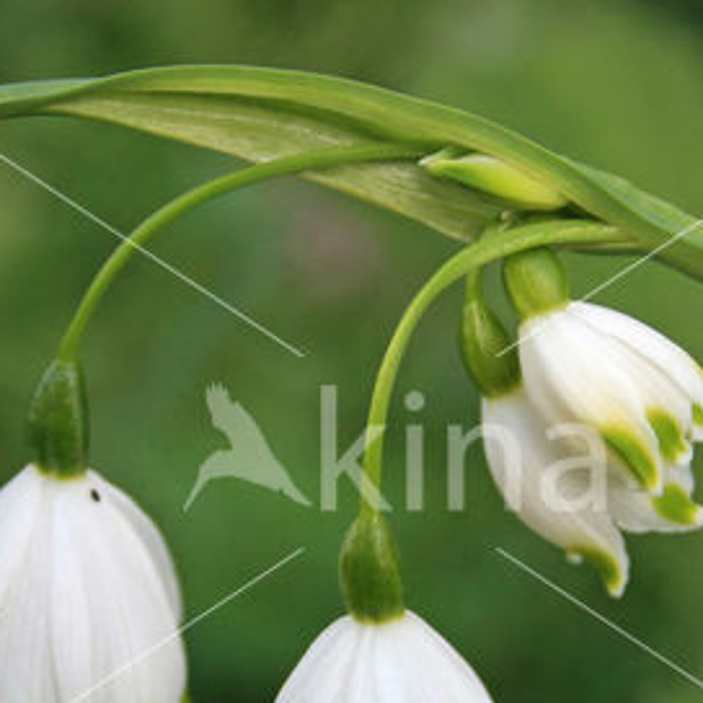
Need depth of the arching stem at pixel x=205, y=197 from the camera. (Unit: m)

Depth: 0.13 metres.

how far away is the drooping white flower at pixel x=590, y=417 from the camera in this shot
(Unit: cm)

Roughly 14 centimetres from the viewpoint.

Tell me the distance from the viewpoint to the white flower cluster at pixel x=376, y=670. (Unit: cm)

Estimated at 14 centimetres.

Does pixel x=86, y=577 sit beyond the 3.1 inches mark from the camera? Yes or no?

Yes.

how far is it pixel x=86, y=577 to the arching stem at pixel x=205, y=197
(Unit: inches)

roughly 1 inch

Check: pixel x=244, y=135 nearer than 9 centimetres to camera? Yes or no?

No.

